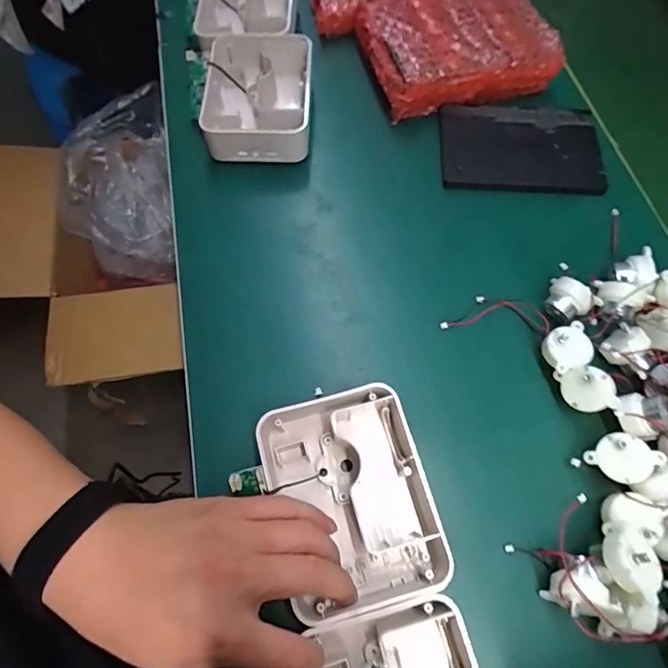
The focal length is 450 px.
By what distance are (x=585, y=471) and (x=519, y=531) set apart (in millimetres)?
62

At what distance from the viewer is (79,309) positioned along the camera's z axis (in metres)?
0.754

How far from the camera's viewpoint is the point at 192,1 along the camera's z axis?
45.1 cm

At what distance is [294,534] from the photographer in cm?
25.7

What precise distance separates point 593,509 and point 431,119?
37.2cm

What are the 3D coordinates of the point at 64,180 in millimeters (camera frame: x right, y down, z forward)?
(-508, -289, 819)

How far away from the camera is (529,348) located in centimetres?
35.7

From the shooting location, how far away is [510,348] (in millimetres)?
359

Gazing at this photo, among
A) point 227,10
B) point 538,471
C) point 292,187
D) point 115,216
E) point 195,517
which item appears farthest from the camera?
point 115,216

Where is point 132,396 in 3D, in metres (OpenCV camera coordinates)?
(-0.380, 0.118, 0.831)

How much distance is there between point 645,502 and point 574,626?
3.59 inches

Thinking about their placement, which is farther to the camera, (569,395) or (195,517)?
(569,395)

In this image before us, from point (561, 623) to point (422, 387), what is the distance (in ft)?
0.574

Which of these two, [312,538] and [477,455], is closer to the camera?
[312,538]

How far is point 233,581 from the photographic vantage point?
223 mm

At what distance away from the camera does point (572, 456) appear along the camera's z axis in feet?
1.065

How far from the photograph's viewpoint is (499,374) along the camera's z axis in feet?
1.166

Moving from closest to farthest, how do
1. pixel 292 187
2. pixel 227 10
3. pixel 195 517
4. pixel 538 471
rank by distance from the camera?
pixel 195 517
pixel 538 471
pixel 292 187
pixel 227 10

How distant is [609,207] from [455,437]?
0.257 meters

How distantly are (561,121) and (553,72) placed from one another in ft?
0.164

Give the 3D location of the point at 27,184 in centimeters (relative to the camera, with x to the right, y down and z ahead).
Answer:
(-58.4, -28.5, 82.7)

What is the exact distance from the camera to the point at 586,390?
1.071 ft

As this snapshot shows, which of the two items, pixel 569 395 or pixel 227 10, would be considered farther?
pixel 227 10
